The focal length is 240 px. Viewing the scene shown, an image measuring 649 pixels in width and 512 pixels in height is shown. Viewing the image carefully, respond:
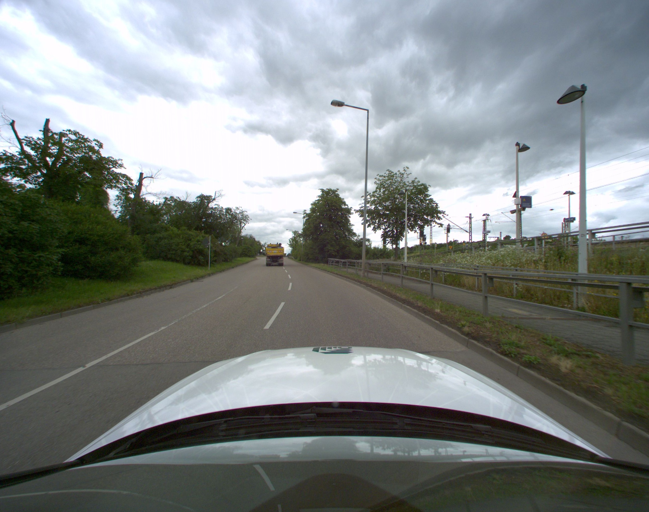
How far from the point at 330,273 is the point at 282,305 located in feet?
39.1

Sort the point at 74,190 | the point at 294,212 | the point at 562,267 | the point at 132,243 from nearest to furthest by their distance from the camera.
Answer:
the point at 562,267, the point at 132,243, the point at 74,190, the point at 294,212

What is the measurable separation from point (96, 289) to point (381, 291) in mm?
10583

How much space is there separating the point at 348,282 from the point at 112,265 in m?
11.2

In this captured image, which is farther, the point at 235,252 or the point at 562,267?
the point at 235,252

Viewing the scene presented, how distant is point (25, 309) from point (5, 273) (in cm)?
120

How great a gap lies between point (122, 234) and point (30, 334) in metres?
7.56

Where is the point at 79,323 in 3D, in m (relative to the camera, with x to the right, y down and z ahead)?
(-6.25, 1.71, 6.09)

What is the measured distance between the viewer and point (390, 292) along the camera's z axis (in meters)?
8.67

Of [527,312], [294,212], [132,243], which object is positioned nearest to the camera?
[527,312]

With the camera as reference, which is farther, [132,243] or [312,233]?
[312,233]

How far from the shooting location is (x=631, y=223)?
25.2 ft

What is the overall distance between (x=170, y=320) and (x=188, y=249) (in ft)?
59.0

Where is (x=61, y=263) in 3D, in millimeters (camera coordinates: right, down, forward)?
(-8730, 293, 7917)

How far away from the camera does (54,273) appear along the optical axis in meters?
7.96

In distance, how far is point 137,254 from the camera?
41.3 ft

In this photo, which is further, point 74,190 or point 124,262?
point 74,190

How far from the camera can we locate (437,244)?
4504 centimetres

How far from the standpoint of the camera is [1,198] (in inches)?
263

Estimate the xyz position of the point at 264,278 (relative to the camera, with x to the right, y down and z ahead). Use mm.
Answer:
(-4497, 1677, 16959)

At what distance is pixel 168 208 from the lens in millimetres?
47039

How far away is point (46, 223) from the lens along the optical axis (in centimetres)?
763

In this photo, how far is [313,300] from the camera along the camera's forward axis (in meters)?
8.47
